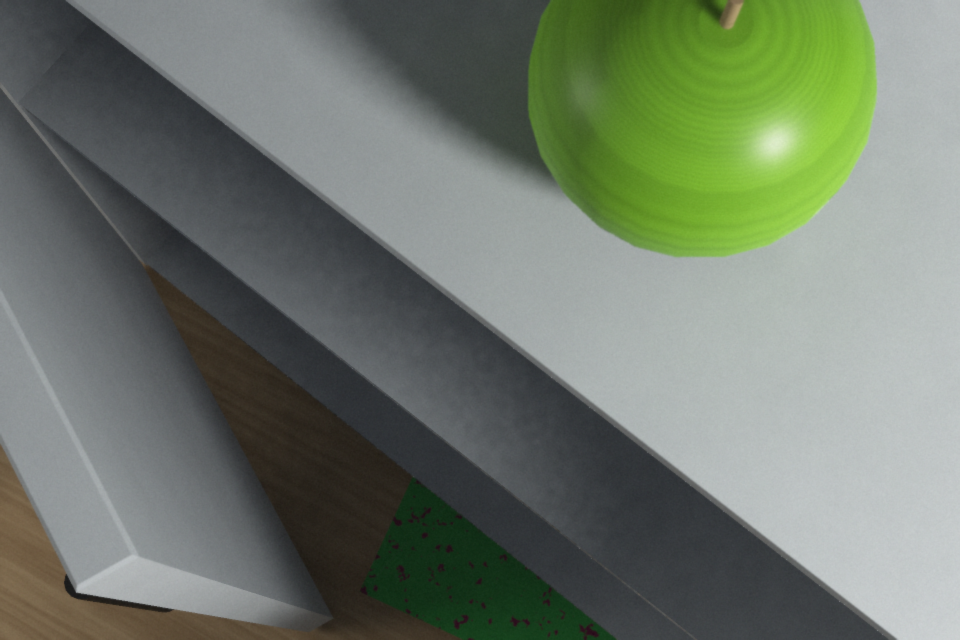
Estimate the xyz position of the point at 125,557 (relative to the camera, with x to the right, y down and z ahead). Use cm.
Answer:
(-7.0, 4.7, 30.4)

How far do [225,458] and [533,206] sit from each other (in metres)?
0.361

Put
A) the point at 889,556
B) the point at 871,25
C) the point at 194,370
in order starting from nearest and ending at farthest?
the point at 889,556, the point at 871,25, the point at 194,370

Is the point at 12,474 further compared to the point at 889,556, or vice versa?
the point at 12,474

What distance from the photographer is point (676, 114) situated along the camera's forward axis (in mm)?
265

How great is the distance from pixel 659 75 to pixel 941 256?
0.090 meters

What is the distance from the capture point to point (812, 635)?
53.7 centimetres

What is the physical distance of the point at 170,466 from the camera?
0.440m

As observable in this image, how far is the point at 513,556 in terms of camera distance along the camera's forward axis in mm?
781

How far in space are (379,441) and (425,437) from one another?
0.078 feet

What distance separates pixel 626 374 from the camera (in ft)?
1.028

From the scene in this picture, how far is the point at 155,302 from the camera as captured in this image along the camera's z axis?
0.750 meters

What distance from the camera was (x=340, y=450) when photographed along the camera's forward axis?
0.794 meters

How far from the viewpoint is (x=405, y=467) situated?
0.786 metres

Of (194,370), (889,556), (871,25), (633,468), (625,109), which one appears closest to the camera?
(625,109)

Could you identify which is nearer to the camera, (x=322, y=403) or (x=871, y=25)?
(x=871, y=25)

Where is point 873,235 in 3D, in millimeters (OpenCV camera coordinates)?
(82, -18, 320)

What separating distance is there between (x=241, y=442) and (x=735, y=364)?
1.687 ft

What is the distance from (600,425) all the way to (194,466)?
0.145 m

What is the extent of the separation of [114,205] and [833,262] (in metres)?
0.472

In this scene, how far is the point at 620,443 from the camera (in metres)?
0.550

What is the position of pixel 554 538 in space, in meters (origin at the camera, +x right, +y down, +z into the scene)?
(0.038, 0.111, 0.779)
